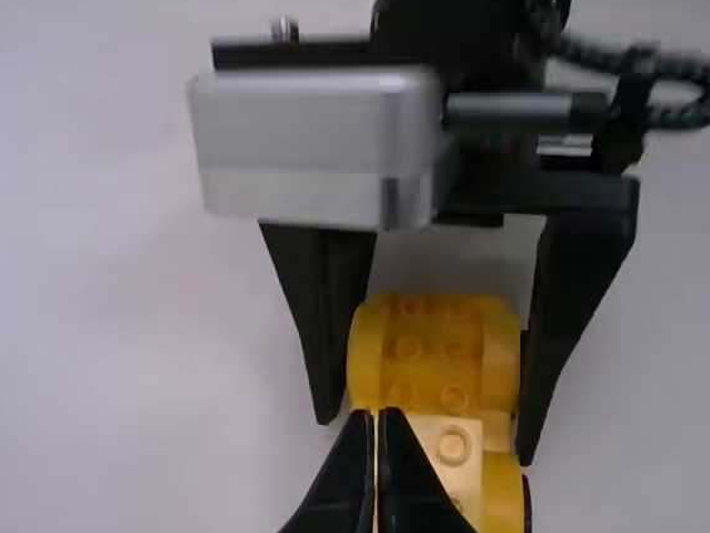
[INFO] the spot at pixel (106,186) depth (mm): 260
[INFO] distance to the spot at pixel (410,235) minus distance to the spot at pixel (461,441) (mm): 84
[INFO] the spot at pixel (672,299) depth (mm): 181
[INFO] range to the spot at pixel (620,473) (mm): 154
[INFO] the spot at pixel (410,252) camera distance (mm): 210
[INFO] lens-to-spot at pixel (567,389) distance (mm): 170
